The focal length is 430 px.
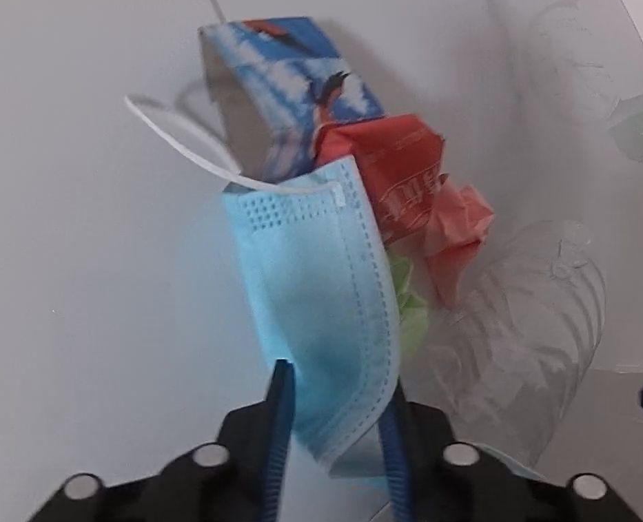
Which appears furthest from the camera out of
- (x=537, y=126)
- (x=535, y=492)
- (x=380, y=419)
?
(x=537, y=126)

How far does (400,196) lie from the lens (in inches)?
5.47

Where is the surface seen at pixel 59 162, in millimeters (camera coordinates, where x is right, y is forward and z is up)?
(-91, 125, 35)

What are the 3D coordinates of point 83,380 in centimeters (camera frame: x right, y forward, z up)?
(-8.0, 12.3, -3.9)

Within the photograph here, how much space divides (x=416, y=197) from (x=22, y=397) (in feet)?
0.50

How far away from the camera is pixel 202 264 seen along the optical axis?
0.15 metres

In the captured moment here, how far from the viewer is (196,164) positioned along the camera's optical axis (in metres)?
0.15

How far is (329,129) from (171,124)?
6.1cm

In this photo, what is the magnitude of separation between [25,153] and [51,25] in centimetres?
5.5

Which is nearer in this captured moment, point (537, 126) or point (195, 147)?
point (195, 147)

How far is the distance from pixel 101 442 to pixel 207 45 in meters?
0.15

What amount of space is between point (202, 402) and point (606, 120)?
1.367 ft

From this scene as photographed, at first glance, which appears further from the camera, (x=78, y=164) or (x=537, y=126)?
(x=537, y=126)

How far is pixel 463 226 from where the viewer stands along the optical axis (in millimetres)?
180

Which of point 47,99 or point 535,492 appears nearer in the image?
point 535,492

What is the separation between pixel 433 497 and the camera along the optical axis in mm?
69

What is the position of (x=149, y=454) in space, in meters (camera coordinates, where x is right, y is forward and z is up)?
(-0.061, 0.130, -0.067)

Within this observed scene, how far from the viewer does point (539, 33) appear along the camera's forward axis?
28.7cm

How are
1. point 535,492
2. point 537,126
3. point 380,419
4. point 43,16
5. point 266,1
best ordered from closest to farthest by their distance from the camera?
1. point 535,492
2. point 380,419
3. point 43,16
4. point 266,1
5. point 537,126

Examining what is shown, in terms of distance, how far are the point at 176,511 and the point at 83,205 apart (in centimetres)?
10.8

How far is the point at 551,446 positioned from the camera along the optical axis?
240mm

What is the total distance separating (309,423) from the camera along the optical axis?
115 mm

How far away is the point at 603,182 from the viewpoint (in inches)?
12.10
